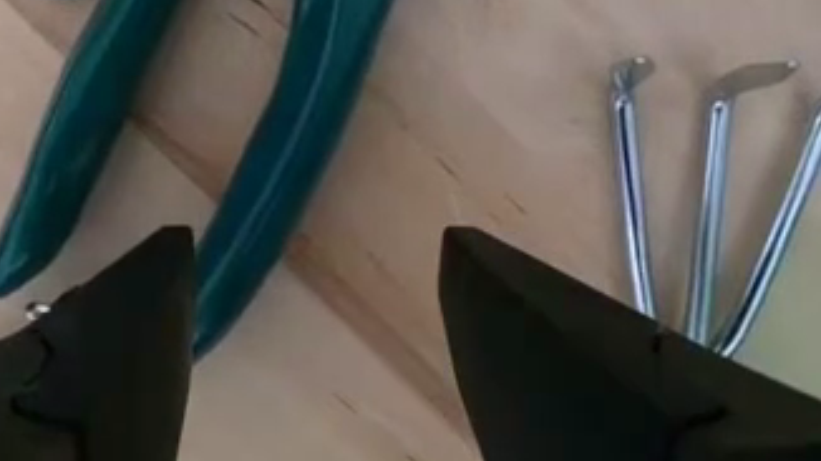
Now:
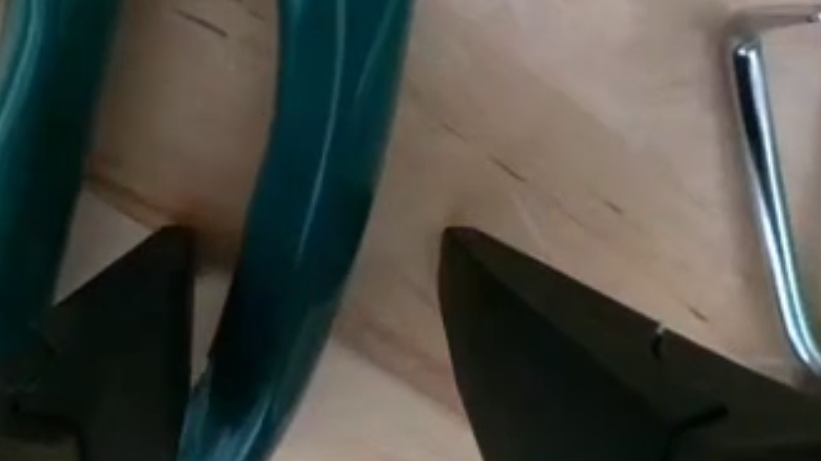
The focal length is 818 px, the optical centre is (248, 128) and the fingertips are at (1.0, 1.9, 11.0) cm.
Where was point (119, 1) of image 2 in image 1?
out of view
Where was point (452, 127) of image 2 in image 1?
[408, 127]
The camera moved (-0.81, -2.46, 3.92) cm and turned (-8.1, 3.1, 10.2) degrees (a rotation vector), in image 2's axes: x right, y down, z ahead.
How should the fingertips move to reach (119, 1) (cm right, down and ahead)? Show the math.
In image 1: out of view, so can't triangulate
Estimated depth ≈ 9.4 cm
Right of the camera = (x - centre x) × depth / focal length = (119 - 248) × 9.4 / 818 = -1.5 cm
Down from the camera = (y - centre y) × depth / focal length = (1 - 128) × 9.4 / 818 = -1.5 cm
Offset = (right, down, depth) - fingertips = (-1.5, -1.5, 9.4) - (1.0, 1.9, 11.0) = (-2.5, -3.4, -1.6) cm
Between the fingers? no
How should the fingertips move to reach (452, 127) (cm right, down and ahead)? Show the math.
In image 1: (408, 127)
Lens distortion: small
Corrected for the turn = (408, 127) rotated by (8.1, -3.1, -10.2) degrees = (351, -13)
Parallax in y = -13 - 127 = -140 px
Pixels from centre = -13 - 128 = -141 px
Depth = (focal length × move down - pixels from centre × move ahead) / parallax = (818 × (-2.46) - (-141) × 3.92) / (-140) = (-2012.28 - (-552.72)) / (-140) = -1459.56 / (-140) = 10.4 cm
Right of the camera = (x - centre x) × depth / focal length = (452 - 248) × 10.4 / 818 = 2.6 cm
Down from the camera = (y - centre y) × depth / focal length = (127 - 128) × 10.4 / 818 = 0.0 cm
Offset = (right, down, depth) - fingertips = (2.6, 0.0, 10.4) - (1.0, 1.9, 11.0) = (1.6, -1.9, -0.6) cm
Between the fingers? no
